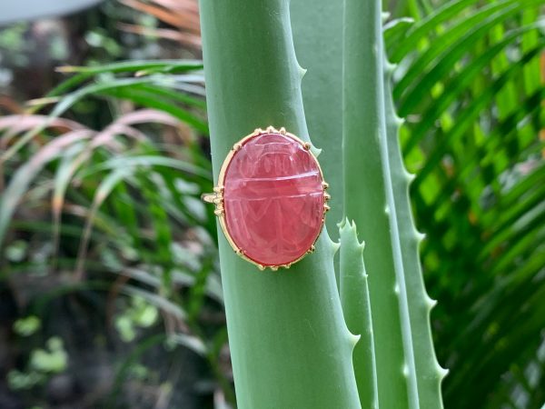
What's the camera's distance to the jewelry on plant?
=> 6.4 inches.
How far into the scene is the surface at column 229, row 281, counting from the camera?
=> 6.5 inches.
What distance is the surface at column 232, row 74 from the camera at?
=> 6.2 inches.
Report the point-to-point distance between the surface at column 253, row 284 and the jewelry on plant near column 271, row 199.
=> 0.6 inches.
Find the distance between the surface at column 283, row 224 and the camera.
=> 6.4 inches.
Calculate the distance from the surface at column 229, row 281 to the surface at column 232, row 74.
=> 1.3 inches.
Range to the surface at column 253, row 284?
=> 6.4 inches.
